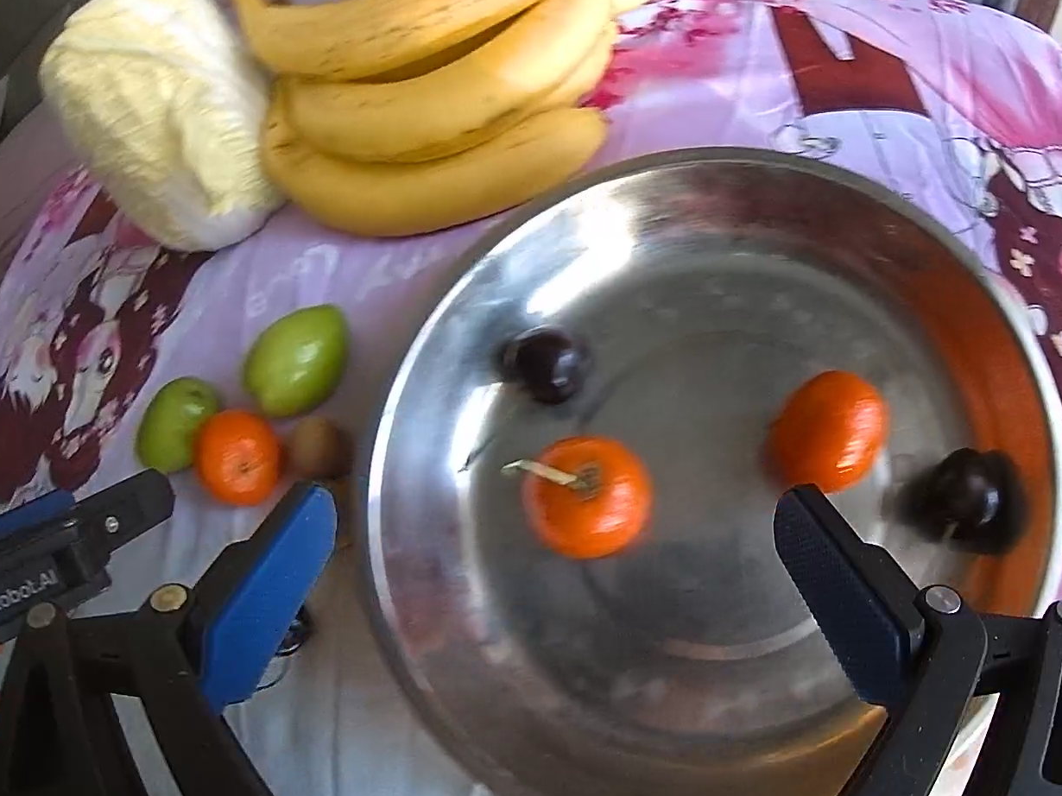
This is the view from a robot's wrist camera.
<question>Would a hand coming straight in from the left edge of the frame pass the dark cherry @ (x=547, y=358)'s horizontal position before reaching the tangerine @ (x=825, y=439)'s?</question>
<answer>Yes</answer>
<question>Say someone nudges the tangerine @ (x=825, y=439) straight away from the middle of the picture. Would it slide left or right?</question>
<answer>Right</answer>
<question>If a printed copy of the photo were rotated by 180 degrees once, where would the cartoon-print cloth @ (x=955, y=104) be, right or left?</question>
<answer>Left</answer>
